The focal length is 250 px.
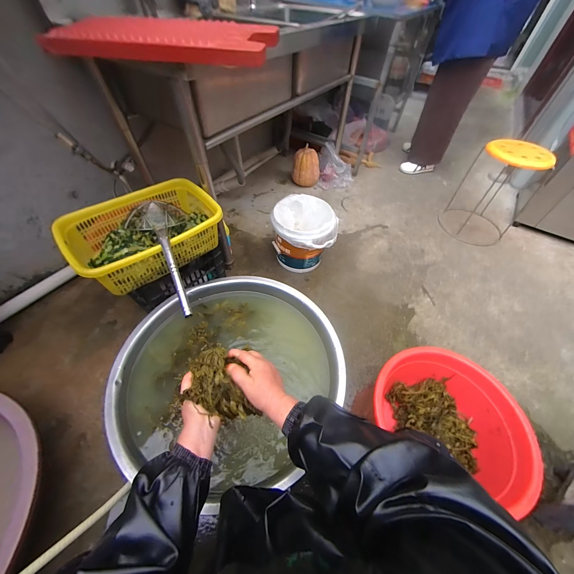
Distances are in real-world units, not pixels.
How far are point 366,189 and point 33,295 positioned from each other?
70.80 inches

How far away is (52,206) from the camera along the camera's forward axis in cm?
94.8

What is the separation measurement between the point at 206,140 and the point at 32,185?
671 millimetres

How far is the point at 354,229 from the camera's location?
1380 millimetres

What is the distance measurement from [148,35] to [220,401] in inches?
30.66

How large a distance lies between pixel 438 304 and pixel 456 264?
281 mm

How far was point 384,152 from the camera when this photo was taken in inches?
76.17

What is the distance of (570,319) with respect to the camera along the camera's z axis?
1029mm

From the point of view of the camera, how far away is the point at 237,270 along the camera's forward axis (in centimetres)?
118.8

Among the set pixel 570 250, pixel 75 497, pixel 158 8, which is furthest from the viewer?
pixel 570 250

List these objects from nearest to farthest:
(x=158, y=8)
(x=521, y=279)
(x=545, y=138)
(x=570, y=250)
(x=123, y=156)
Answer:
(x=158, y=8)
(x=123, y=156)
(x=521, y=279)
(x=570, y=250)
(x=545, y=138)

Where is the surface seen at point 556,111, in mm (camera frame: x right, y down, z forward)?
(1605, -1044, 1481)

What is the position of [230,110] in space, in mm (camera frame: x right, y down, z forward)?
(-186, -584, 824)

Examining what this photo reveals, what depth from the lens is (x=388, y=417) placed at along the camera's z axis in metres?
0.812

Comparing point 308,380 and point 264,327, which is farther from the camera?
point 264,327

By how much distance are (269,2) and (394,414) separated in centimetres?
197.6

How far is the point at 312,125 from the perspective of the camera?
169.7 cm

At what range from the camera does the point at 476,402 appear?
2.551ft

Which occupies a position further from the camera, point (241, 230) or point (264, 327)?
point (241, 230)

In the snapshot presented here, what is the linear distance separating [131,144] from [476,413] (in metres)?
1.520

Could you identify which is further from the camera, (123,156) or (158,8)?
(123,156)

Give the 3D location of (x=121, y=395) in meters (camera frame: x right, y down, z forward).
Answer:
(-0.467, 0.305, 0.702)

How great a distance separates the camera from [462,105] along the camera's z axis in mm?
1456
